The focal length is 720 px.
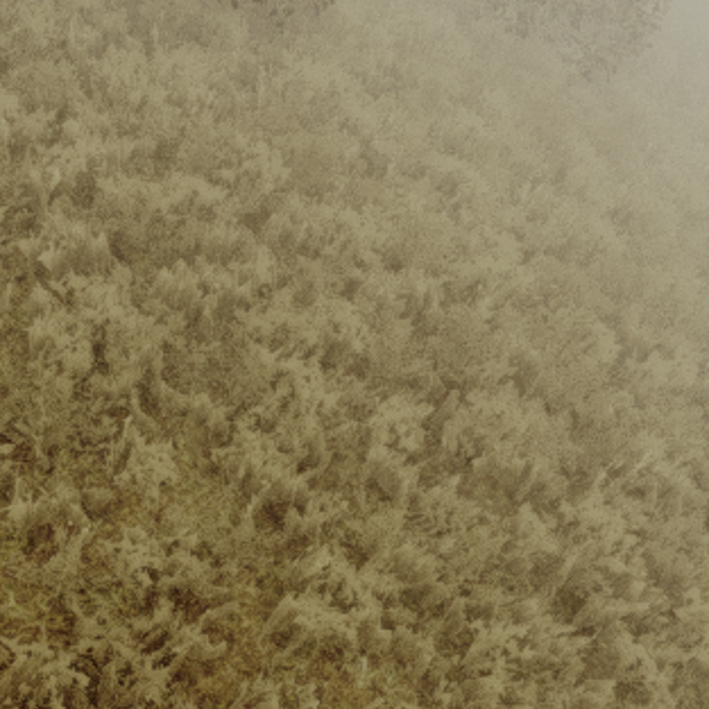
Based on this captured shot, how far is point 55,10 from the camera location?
680 cm

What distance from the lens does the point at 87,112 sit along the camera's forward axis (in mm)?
6069

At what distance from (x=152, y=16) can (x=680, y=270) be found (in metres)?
6.28

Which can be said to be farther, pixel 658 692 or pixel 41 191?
pixel 41 191

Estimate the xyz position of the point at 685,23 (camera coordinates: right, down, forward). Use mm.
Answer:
(7221, -7171, 15839)

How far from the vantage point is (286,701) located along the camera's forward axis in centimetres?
393

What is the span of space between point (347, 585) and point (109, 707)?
1.37 meters

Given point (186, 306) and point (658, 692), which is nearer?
point (658, 692)

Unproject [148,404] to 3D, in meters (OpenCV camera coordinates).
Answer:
(-1.37, 0.34, 4.87)

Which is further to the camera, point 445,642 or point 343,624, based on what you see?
point 445,642

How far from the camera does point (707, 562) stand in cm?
540

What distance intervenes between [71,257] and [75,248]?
7 cm

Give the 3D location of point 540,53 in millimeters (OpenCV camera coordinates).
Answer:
(2754, -4420, 10780)

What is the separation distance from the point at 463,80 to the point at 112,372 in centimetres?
703

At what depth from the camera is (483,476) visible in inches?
220

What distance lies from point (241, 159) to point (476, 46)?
5579 mm

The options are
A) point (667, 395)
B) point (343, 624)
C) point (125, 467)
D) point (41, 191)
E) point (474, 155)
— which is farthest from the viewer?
point (474, 155)

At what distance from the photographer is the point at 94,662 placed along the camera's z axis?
371cm

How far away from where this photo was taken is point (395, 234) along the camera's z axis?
669cm

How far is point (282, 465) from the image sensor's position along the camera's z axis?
4.40m

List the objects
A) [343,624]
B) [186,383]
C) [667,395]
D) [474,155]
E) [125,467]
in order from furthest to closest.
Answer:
[474,155], [667,395], [186,383], [125,467], [343,624]

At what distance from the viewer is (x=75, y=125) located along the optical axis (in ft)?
19.6

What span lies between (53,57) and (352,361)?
3855 millimetres
